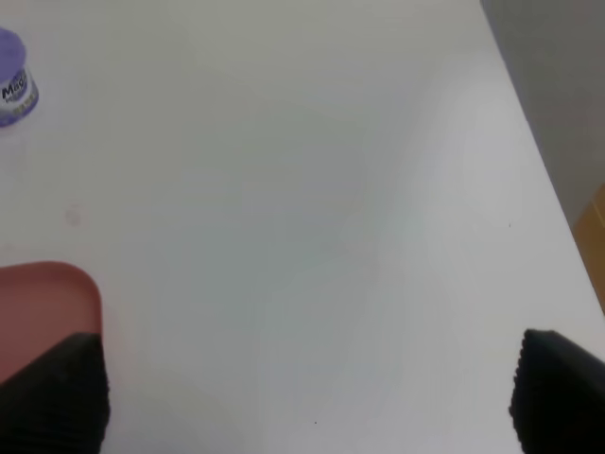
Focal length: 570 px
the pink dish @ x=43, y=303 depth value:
39.3 centimetres
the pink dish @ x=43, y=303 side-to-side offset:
17.2 centimetres to the left
